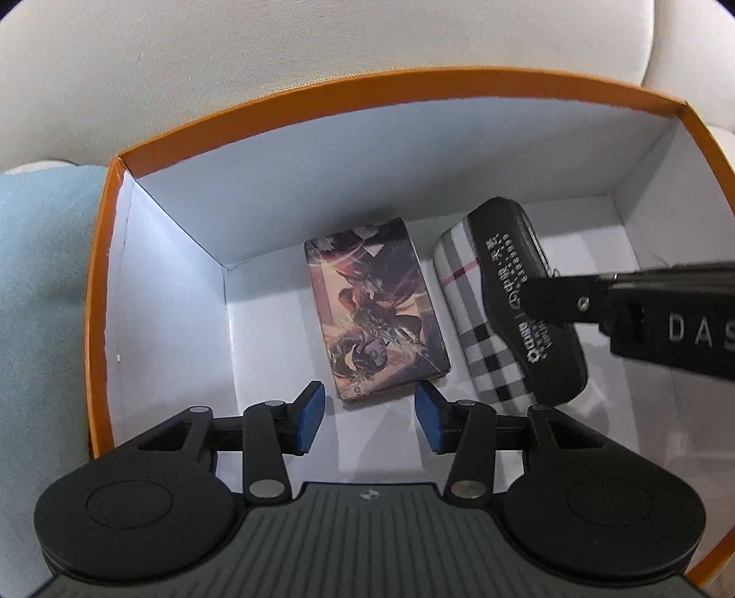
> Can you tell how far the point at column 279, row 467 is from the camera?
6.8cm.
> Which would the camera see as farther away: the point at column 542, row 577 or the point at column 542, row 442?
The point at column 542, row 442.
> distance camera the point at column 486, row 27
22.5cm.
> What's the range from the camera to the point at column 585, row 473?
5.7cm.
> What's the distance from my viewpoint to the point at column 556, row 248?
18.5cm.
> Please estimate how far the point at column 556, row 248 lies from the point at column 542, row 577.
18.9cm.
